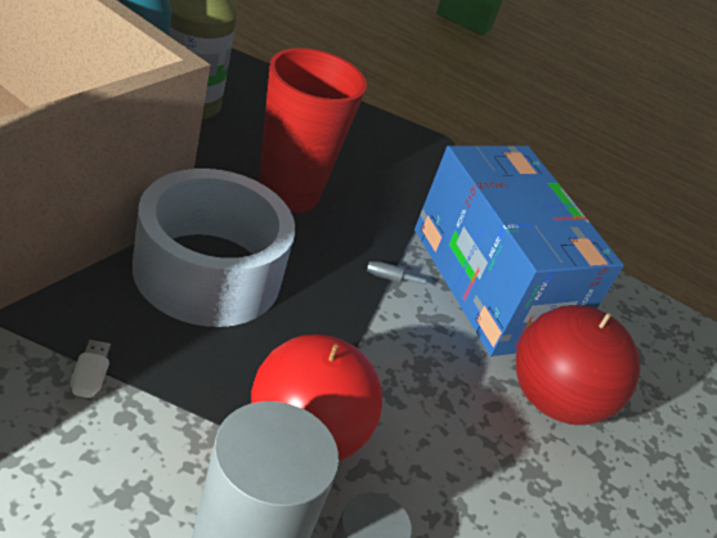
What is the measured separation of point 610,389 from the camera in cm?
49.9

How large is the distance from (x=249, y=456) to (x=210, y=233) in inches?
9.89

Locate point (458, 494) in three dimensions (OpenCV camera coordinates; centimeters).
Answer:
(5.6, 12.7, 47.9)

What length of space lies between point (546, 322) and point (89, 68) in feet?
1.11

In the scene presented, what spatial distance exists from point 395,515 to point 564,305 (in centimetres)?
19.7

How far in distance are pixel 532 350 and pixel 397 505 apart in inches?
5.40

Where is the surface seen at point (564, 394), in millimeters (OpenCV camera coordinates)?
(121, 74, 502)

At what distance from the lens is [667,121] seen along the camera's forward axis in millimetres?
2551

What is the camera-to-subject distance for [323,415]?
0.42 m

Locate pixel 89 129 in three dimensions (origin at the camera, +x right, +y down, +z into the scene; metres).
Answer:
(-0.145, -0.075, 0.463)

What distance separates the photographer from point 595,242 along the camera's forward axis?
0.56 metres

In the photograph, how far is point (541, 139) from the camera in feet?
7.46

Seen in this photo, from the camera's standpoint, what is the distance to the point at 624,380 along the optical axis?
19.78 inches

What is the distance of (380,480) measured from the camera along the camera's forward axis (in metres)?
0.47

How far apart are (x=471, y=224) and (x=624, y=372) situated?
0.14 m

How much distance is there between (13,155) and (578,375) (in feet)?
1.08

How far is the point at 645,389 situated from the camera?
0.59 metres

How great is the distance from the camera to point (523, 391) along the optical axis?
20.99 inches
